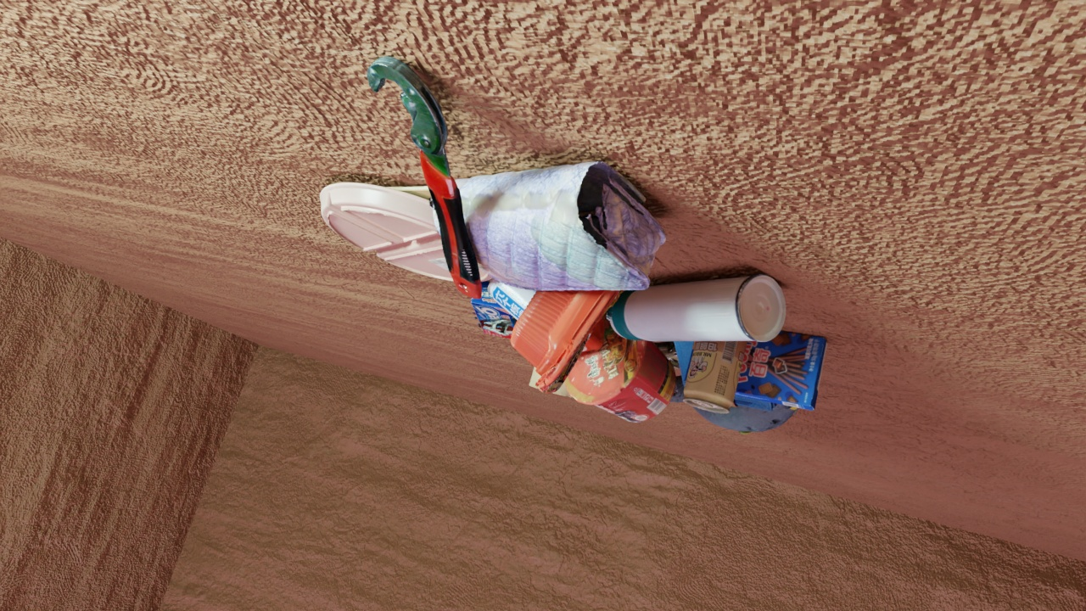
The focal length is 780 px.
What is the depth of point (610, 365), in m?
1.043
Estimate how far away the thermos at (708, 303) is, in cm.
85.4
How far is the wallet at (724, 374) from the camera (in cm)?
103.3
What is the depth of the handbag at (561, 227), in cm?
70.2
